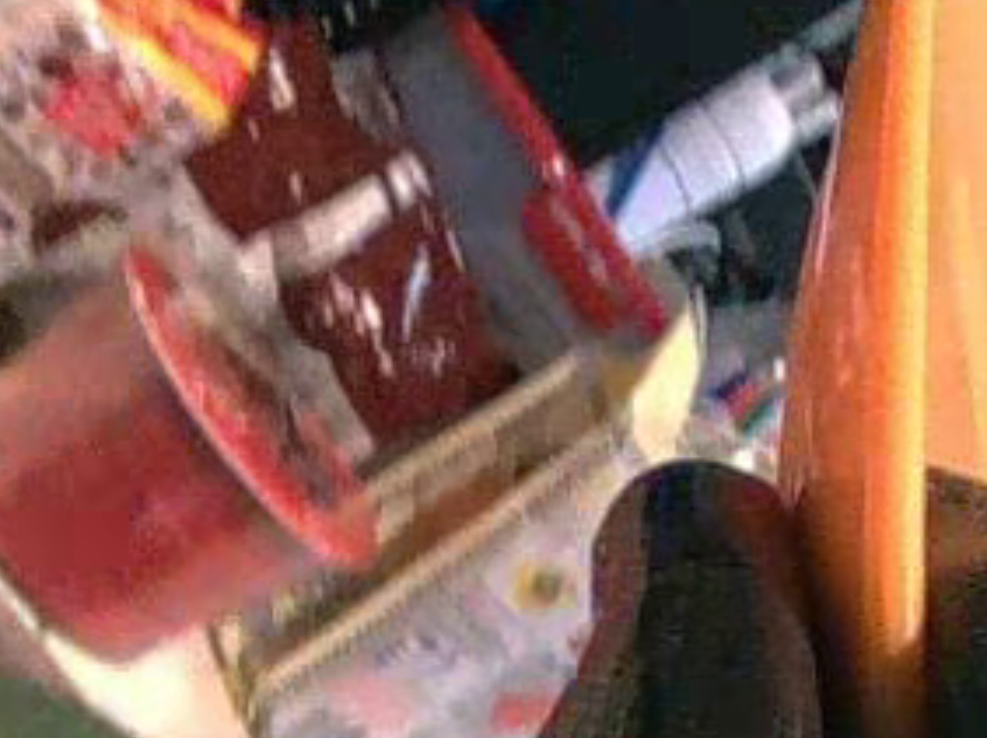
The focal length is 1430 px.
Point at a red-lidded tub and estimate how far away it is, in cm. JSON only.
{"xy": [141, 477], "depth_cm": 42.0}
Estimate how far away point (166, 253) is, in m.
0.499
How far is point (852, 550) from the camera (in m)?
0.075
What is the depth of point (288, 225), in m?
0.512
